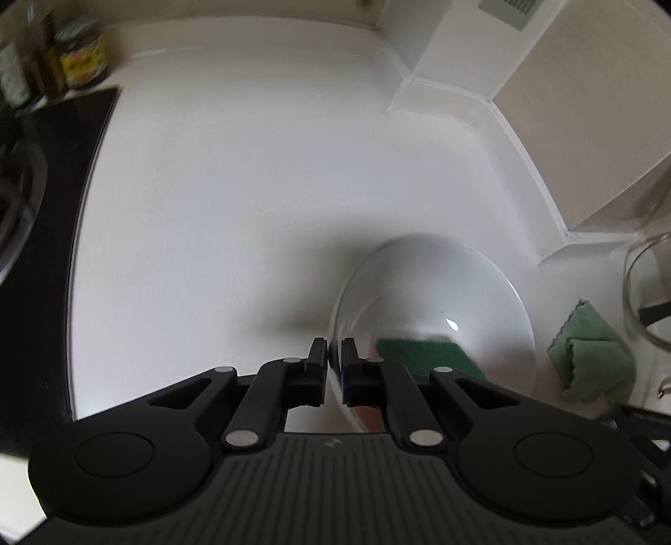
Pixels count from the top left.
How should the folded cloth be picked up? The cloth should be pinched gently through its folded layers and lifted straight up.
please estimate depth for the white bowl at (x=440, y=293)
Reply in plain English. In camera coordinates, the white bowl at (x=440, y=293) has a depth of 20.7 cm.
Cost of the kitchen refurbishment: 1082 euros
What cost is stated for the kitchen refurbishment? The stated cost of the kitchen refurbishment is 1082 euros.
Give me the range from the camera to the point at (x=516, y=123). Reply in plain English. The estimated depth of the point at (x=516, y=123) from the camera is 35.0 cm.
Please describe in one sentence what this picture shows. A black robotic gripper is positioned at the rim of a white bowl containing a green item on a pale countertop, with a folded green cloth to the right and a black cooktop to the left.
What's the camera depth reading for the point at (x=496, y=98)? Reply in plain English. The point at (x=496, y=98) is at a depth of 37.2 cm.
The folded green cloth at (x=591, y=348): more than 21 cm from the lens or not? yes
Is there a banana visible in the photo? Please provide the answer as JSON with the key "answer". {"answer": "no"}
